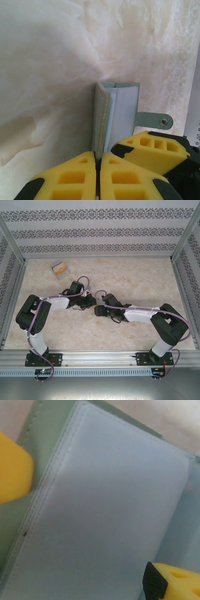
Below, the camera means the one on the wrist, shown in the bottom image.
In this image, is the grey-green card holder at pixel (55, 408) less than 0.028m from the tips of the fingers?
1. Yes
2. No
2. No
